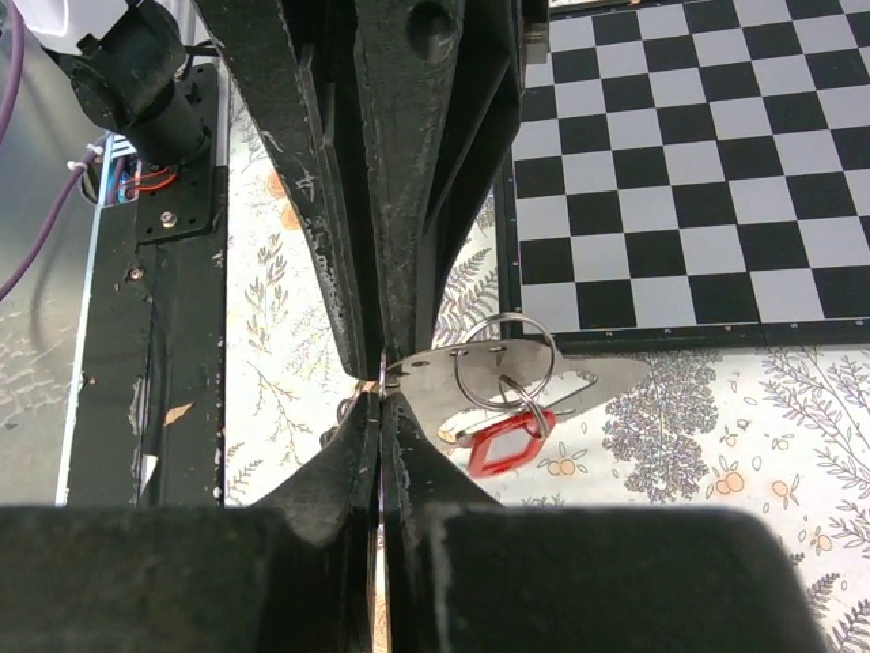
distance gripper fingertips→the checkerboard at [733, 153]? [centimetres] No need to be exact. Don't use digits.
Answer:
thirty-nine centimetres
